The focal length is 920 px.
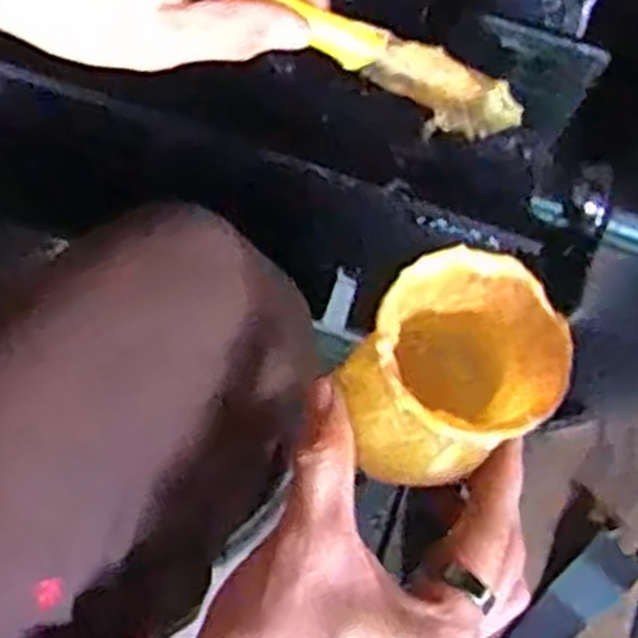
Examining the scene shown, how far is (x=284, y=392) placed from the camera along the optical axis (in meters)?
0.372

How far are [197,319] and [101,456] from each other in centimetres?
6.1

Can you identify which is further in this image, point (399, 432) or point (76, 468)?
point (76, 468)

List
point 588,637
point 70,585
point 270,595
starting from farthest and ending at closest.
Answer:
point 588,637 > point 70,585 > point 270,595

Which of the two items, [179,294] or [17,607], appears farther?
[179,294]

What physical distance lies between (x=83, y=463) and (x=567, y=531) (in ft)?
0.849

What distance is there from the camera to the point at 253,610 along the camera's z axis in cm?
28.9

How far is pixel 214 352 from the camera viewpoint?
13.66 inches

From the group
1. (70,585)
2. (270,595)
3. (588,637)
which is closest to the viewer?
(270,595)

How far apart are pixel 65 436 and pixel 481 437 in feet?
0.503

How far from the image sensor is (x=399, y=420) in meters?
0.296

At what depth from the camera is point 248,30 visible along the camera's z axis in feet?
1.051

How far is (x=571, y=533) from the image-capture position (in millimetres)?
466

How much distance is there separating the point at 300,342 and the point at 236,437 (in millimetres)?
50

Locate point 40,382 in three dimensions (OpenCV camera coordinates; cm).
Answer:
(-10.1, 2.3, 33.0)

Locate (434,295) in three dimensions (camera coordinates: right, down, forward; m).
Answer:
(0.037, -0.007, 0.294)

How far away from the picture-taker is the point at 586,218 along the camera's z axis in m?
0.477

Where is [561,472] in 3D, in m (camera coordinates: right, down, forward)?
(0.123, 0.079, 0.473)

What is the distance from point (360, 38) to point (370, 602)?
204 mm

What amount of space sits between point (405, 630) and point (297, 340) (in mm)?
135

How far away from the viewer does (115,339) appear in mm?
336

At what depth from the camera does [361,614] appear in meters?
0.286

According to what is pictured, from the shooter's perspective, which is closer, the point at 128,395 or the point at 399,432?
the point at 399,432
